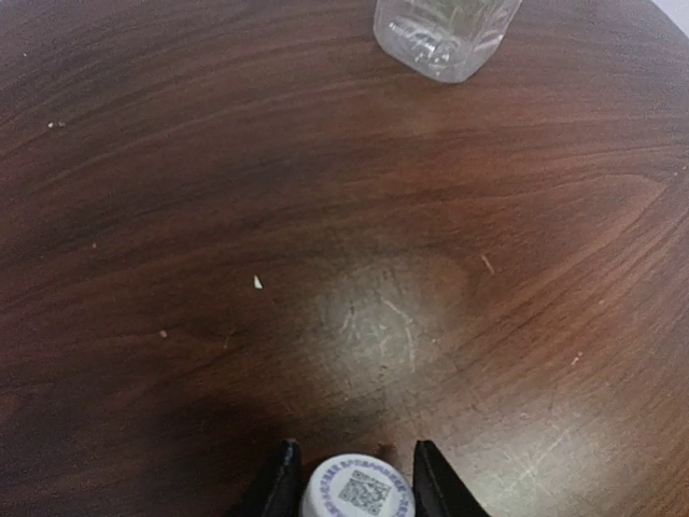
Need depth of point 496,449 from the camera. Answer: about 11.3 centimetres
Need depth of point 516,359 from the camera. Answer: about 12.5 centimetres
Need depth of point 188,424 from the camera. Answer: about 10.4 centimetres
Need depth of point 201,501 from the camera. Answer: about 9.6 centimetres
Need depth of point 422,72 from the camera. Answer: about 16.9 centimetres
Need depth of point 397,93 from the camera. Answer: about 16.3 centimetres
